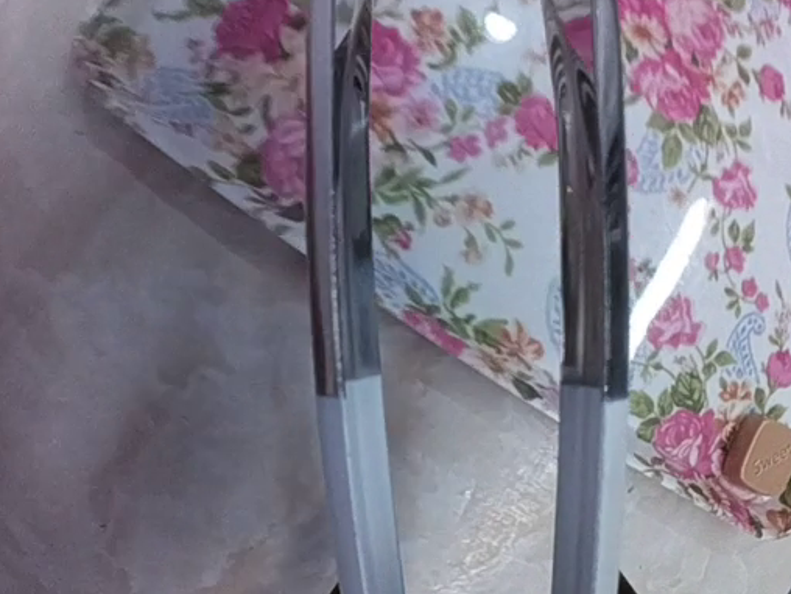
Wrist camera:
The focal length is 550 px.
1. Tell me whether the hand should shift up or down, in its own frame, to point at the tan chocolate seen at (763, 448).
down
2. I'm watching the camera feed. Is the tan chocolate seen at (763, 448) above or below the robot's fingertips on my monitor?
above
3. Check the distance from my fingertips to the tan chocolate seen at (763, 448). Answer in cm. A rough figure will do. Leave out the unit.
12
